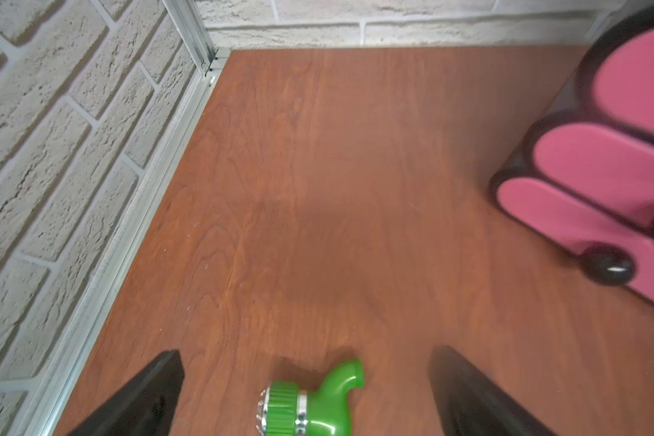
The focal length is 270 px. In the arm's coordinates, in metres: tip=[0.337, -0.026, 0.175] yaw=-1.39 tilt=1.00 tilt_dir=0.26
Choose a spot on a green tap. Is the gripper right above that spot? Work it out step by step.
Green tap: pixel (296, 412)
Where the gripper would land: (330, 363)
Error right in the image ≈ -0.025 m
Error up in the image ≈ -0.029 m
Image right, in the arm's axes = (cos(yaw), sin(yaw)) = (cos(-1.39), sin(-1.39)) = (0.180, -0.984)
Image up, in the arm's axes = (-sin(yaw), cos(yaw)) = (0.984, 0.180)
Move = error right × image right + error up × image up = -0.025 × (0.180, -0.984) + (-0.029) × (0.984, 0.180) = (-0.033, 0.019) m
New position = tip + move = (0.337, -0.026) + (-0.033, 0.019) = (0.304, -0.007) m
Length of the move = √((-0.033)² + 0.019²) = 0.038 m
Lined up (within 0.02 m)? 0.038 ≥ 0.02, so no
